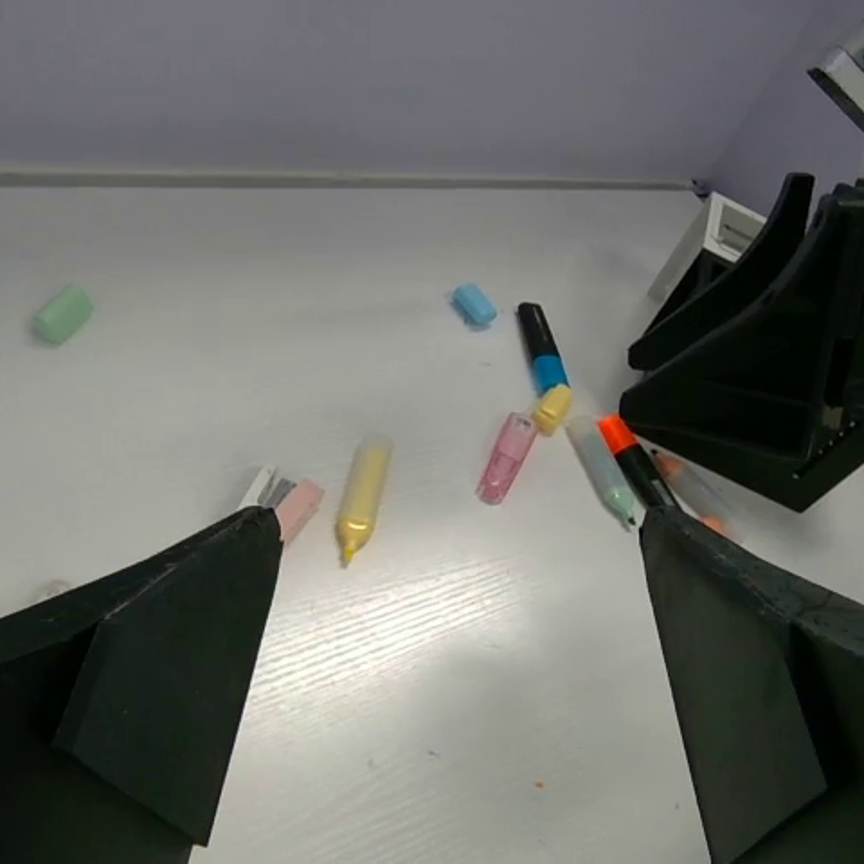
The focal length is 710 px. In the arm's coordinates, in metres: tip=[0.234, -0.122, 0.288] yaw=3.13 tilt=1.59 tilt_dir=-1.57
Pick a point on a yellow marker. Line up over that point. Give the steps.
Yellow marker: pixel (369, 463)
Where the gripper would land: (297, 819)
Error right in the image ≈ 0.010 m
Error up in the image ≈ 0.222 m
Image right, in the arm's axes = (cos(yaw), sin(yaw)) = (cos(3.13), sin(3.13)) = (-1.000, 0.012)
Image up, in the arm's axes = (-sin(yaw), cos(yaw)) = (-0.012, -1.000)
Move = error right × image right + error up × image up = 0.010 × (-1.000, 0.012) + 0.222 × (-0.012, -1.000) = (-0.013, -0.222) m
Goal = tip + move = (0.234, -0.122) + (-0.013, -0.222) = (0.221, -0.344) m
Length of the move = √((-0.013)² + (-0.222)²) = 0.222 m
Lined up already (within 0.02 m)? 0.222 ≥ 0.02, so no
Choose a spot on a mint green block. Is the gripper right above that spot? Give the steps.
Mint green block: pixel (62, 315)
Where the gripper would land: (297, 819)
Error right in the image ≈ -0.211 m
Error up in the image ≈ 0.290 m
Image right, in the arm's axes = (cos(yaw), sin(yaw)) = (cos(3.13), sin(3.13)) = (-1.000, 0.012)
Image up, in the arm's axes = (-sin(yaw), cos(yaw)) = (-0.012, -1.000)
Move = error right × image right + error up × image up = -0.211 × (-1.000, 0.012) + 0.290 × (-0.012, -1.000) = (0.208, -0.293) m
Goal = tip + move = (0.234, -0.122) + (0.208, -0.293) = (0.442, -0.415) m
Length of the move = √(0.208² + (-0.293)²) = 0.359 m
Lined up (within 0.02 m)? 0.359 ≥ 0.02, so no
